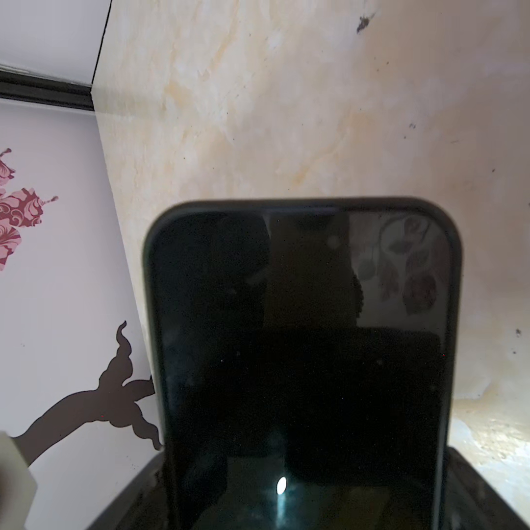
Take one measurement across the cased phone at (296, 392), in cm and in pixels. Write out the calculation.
Real span ~ 6.9 cm
Edges: (158, 392), (451, 392)
Span in pixels = 451 - 158 = 293 px
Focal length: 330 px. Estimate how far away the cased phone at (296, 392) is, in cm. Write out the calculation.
Depth = focal length * real span / span in pixels = 330 * 6.9 / 293 = 7.8 cm
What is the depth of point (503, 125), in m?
0.131
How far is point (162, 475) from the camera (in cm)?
8.4
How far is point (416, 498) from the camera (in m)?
0.082
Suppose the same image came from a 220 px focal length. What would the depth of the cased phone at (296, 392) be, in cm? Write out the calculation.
Depth = focal length * real span / span in pixels = 220 * 6.9 / 293 = 5.2 cm
